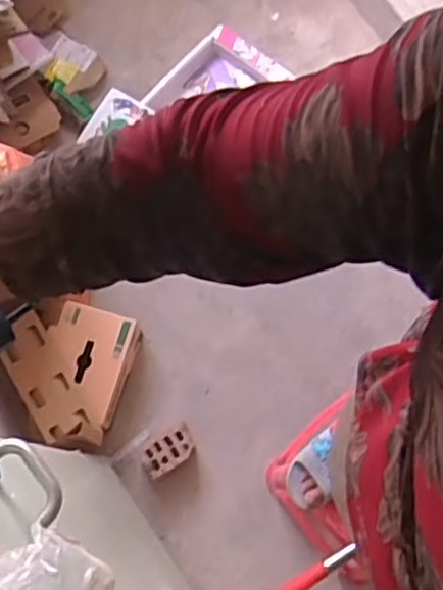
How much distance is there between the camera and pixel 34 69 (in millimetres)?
2213

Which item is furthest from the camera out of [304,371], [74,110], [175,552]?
[74,110]

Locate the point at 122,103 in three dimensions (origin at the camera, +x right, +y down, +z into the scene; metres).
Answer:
(-0.318, -0.617, 2.172)

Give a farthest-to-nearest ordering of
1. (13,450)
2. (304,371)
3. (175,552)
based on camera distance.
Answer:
(304,371) > (175,552) > (13,450)

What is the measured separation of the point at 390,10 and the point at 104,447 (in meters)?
1.72

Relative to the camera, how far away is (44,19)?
2459 millimetres

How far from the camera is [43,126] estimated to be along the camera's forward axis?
217.5 cm

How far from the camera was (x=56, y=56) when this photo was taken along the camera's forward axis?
227.9 centimetres

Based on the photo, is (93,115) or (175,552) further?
(93,115)

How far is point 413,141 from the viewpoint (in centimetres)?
23.3

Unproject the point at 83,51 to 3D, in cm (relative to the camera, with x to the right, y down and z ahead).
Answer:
(-48.6, -85.5, 235.8)

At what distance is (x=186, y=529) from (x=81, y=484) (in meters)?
0.32

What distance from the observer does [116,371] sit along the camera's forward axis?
6.161 ft

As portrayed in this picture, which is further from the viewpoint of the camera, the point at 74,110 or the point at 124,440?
the point at 74,110

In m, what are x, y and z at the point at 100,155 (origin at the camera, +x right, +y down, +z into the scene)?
(-0.064, -0.074, 0.360)

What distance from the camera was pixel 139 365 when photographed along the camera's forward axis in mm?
1911

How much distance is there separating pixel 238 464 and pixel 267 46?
1395 millimetres

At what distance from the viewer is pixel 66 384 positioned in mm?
1830

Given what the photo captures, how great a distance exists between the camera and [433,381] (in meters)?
0.28

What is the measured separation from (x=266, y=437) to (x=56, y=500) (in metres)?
1.16

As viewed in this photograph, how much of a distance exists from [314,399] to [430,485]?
5.681 feet

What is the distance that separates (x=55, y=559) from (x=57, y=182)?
0.28 m

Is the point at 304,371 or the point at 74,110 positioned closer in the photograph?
the point at 304,371
